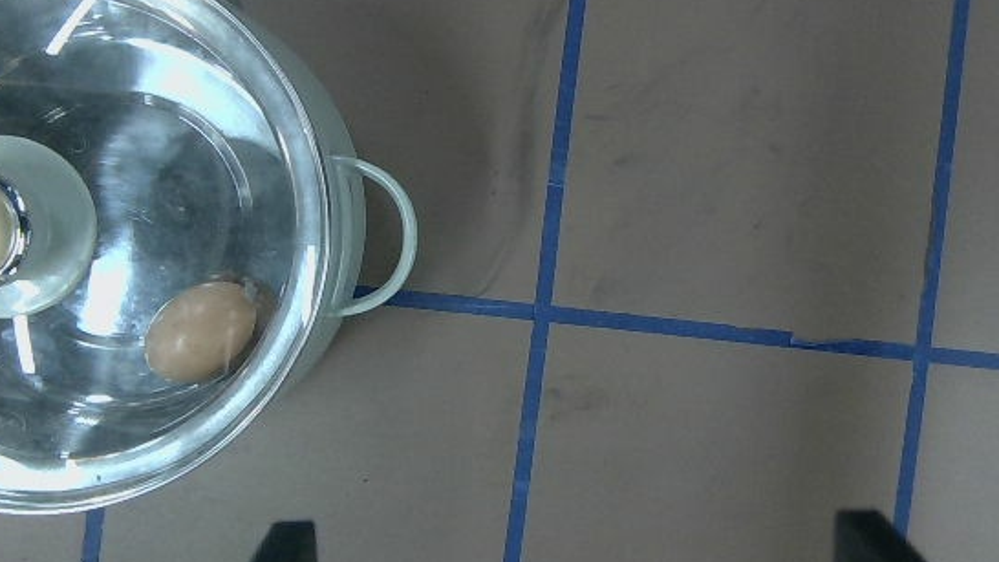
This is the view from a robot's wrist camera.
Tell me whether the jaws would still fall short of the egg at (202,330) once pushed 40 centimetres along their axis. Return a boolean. false
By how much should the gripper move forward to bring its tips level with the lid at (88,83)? roughly 267 millimetres
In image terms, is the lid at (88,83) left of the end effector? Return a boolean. true
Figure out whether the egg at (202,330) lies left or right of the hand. left
